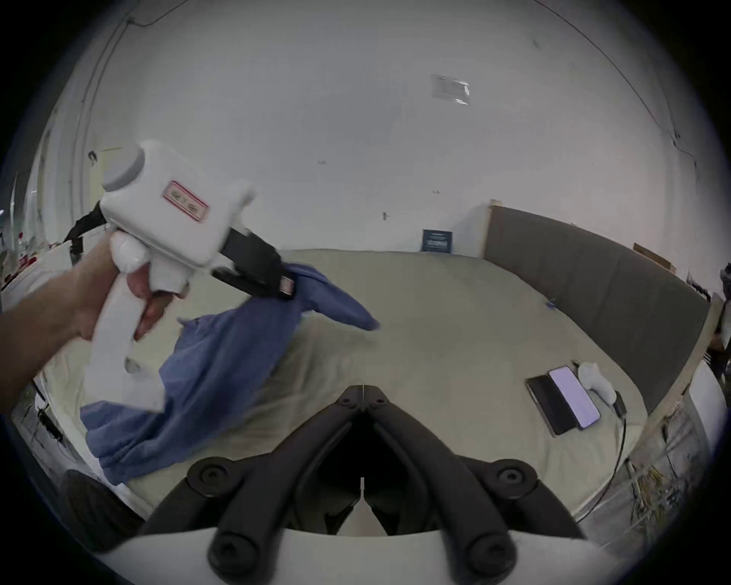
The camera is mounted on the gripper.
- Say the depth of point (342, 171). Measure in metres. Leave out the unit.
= 0.999
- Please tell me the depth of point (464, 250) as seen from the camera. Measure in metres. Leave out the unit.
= 1.194
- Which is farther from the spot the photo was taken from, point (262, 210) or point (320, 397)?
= point (262, 210)
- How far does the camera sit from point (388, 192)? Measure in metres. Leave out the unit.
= 1.055
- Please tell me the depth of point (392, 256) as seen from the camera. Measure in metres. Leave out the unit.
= 1.032
